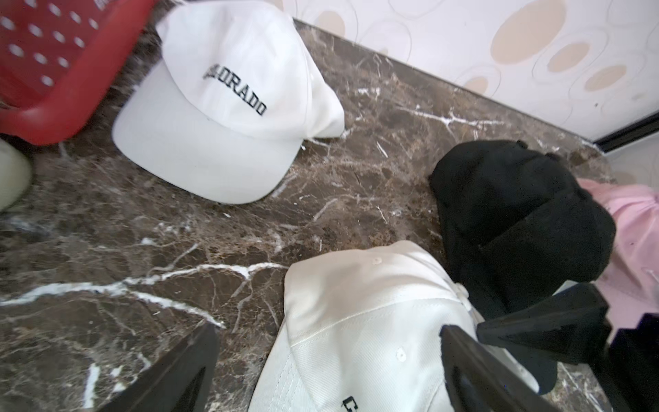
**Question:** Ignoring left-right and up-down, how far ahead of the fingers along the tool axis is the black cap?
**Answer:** 13.0 cm

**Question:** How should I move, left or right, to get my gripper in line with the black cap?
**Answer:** Right

